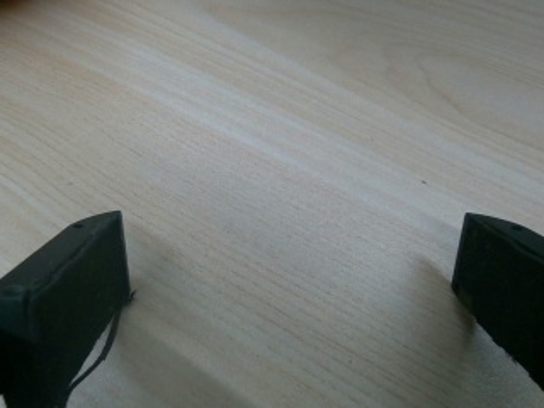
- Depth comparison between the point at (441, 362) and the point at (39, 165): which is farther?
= point at (39, 165)
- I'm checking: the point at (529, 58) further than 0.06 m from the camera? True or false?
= true
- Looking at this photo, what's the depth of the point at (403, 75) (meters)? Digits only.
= 0.137
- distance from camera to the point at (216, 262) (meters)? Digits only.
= 0.101
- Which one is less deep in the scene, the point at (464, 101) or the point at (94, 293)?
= point at (94, 293)
